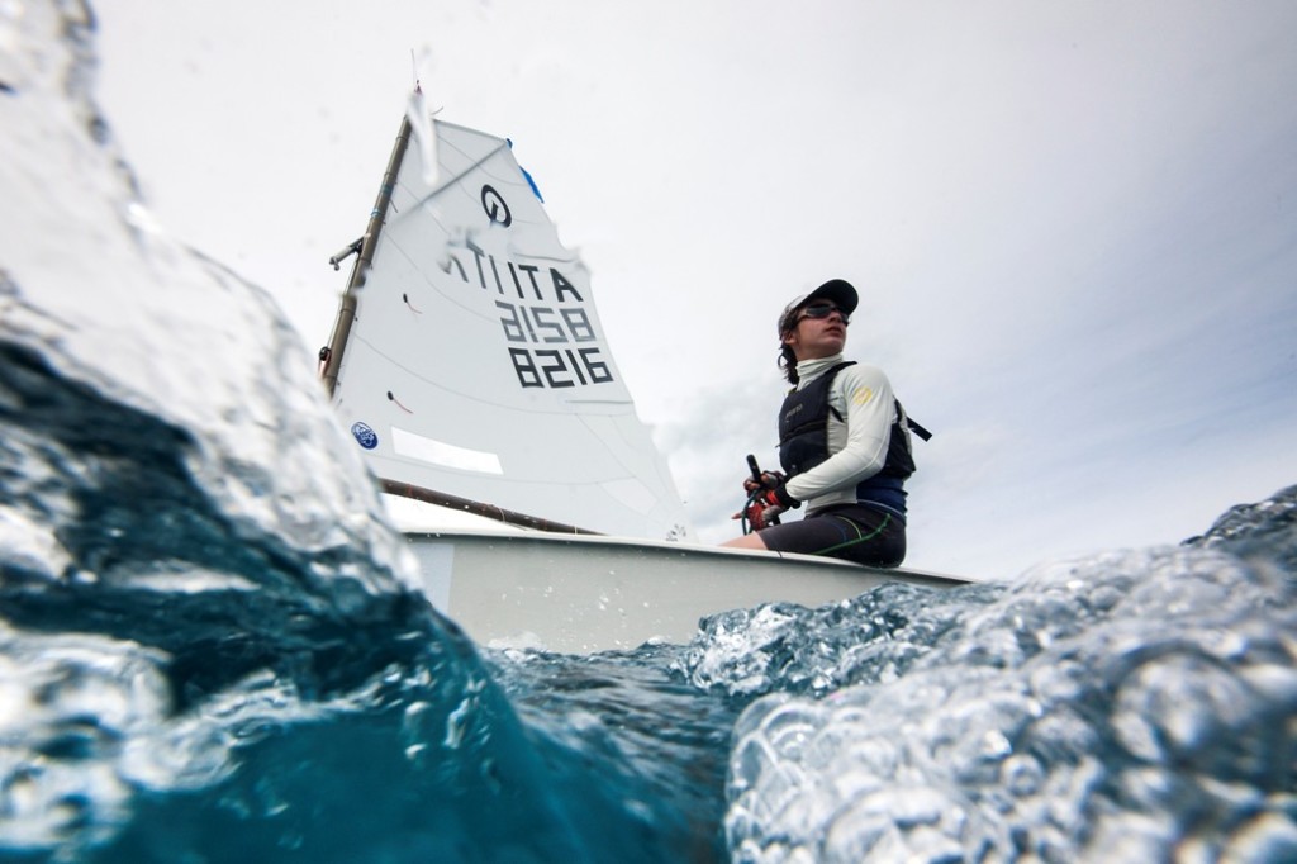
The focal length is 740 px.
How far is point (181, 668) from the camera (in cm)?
77.5
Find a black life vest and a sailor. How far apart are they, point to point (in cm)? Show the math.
Black life vest: at (816, 432), depth ≈ 234.6 cm
Sailor: at (834, 445), depth ≈ 233.0 cm
Gap across the image ≈ 6.8 cm
Depth gap = 234.6 - 233.0 = 1.6 cm
Distance = √(gap across the image² + depth gap²) = √(6.8² + 1.6²) = 7.0 cm
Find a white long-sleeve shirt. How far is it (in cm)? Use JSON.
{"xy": [849, 435], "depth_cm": 224.9}
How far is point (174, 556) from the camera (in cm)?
77.3
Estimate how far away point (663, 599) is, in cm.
184.0
